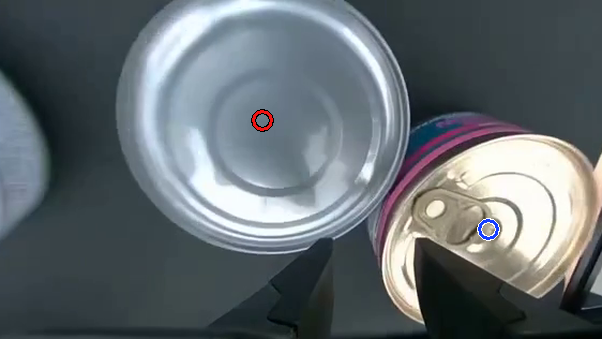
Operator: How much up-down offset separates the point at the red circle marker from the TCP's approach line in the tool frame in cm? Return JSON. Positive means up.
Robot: {"up_cm": 4.2}
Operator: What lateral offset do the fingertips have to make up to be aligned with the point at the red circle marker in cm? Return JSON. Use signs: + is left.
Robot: {"left_cm": 3.2}
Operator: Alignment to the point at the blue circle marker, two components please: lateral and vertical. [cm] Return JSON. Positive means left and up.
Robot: {"left_cm": -4.4, "up_cm": 0.2}
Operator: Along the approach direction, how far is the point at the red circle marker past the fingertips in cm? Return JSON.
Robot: {"value_cm": 0.6}
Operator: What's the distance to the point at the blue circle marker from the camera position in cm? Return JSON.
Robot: {"value_cm": 12.4}
